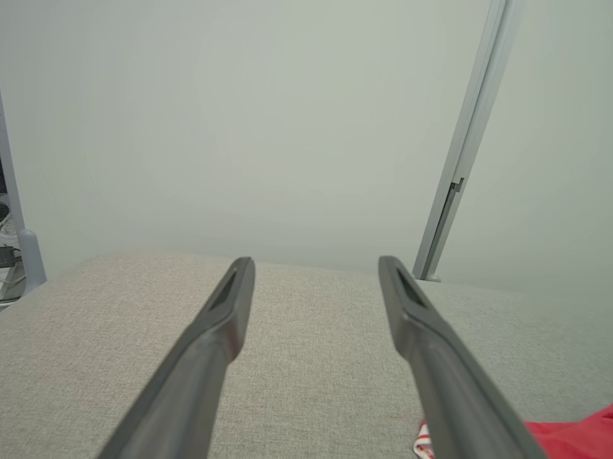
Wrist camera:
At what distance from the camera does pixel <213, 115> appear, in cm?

65.8 cm

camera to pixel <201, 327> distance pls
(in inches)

2.9 in

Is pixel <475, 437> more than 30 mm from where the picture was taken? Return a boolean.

True

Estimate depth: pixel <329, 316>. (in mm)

359 mm

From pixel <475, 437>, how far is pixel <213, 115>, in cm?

70.1 cm

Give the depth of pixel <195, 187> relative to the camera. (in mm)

707 mm

